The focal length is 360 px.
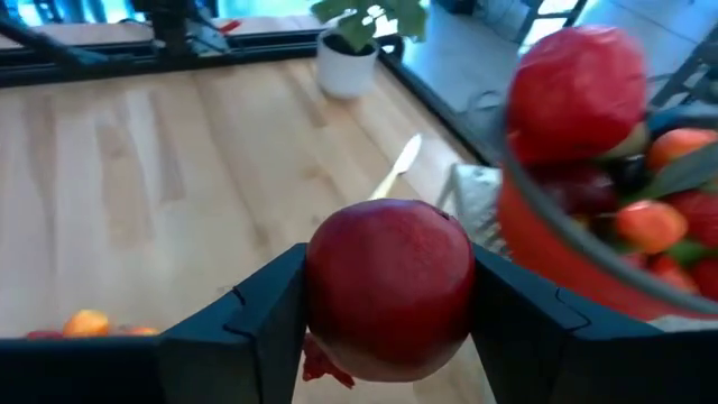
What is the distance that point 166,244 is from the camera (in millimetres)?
384

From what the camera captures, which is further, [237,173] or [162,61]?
[162,61]

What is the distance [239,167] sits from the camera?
18.73 inches

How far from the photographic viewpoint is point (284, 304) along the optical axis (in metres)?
0.08

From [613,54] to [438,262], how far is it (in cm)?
19.6

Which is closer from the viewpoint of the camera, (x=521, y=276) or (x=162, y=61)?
(x=521, y=276)

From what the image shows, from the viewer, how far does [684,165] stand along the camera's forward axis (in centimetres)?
19.9

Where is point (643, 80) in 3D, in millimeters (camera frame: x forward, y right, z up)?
(207, 163, 68)

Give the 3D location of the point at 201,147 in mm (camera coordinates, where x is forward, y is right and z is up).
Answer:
(488, -208, 69)

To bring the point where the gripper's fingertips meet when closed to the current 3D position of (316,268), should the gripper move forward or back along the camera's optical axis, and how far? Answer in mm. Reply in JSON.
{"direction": "back", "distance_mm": 23}

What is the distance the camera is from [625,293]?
19.0 cm

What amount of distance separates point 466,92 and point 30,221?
97.70 inches

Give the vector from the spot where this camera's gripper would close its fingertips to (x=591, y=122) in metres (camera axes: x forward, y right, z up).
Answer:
(0.095, 0.121, 0.062)

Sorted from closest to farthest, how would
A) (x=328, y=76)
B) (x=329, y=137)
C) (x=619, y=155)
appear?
(x=619, y=155) < (x=329, y=137) < (x=328, y=76)

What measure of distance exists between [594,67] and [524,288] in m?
0.18

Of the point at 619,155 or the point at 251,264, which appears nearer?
the point at 619,155

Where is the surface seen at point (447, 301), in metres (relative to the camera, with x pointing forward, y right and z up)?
(0.080, 0.020, -0.022)

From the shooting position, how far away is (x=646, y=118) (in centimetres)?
27.7

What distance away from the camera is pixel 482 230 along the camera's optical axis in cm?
28.7

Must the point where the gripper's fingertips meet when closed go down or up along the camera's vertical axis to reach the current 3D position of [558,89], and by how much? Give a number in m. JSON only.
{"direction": "up", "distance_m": 0.081}

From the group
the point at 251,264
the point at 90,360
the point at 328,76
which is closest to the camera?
the point at 90,360

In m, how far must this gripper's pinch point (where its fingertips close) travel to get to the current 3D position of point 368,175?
0.40

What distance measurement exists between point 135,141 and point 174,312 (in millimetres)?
257

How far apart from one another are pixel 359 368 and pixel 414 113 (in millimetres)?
580

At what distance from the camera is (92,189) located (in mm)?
415

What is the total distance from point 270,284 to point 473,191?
0.877 feet

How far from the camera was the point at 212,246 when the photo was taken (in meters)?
0.39
